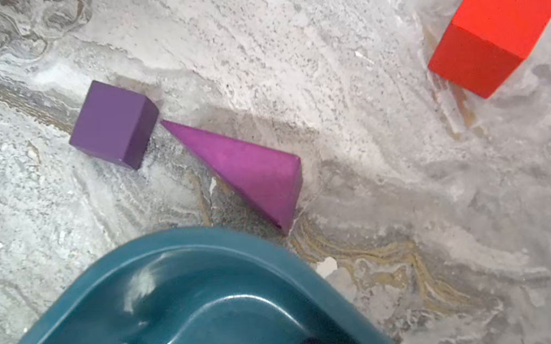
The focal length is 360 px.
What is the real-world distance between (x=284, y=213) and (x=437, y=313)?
0.07 metres

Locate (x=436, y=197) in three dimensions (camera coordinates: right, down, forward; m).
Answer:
(0.067, 0.011, 0.153)

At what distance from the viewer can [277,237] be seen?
0.515 ft

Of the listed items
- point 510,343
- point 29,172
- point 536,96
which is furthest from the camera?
point 29,172

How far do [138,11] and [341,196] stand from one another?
0.454ft

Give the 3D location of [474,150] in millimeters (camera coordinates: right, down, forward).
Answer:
(84, -7, 156)

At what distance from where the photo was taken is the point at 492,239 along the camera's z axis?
145 millimetres

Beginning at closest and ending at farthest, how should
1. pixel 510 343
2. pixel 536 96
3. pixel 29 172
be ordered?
pixel 510 343
pixel 536 96
pixel 29 172

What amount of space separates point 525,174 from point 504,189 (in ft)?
0.03

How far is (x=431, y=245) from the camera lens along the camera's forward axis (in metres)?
0.15

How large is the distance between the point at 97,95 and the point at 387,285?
0.15 metres

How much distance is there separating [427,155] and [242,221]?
8.5 cm

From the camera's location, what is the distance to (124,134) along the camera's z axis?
163mm

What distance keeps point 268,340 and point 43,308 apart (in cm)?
10.8

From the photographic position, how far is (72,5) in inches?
8.10

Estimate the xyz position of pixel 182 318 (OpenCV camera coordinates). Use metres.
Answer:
(-0.040, 0.059, 0.147)

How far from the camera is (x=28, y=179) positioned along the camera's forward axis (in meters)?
0.18

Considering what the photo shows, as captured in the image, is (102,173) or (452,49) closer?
(452,49)

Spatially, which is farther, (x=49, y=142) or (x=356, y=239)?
(x=49, y=142)

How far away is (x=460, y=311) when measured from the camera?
5.48 inches

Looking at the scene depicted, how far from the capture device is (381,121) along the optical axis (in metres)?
0.17

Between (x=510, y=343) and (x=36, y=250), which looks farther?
(x=36, y=250)

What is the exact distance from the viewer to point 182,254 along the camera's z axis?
0.328 ft
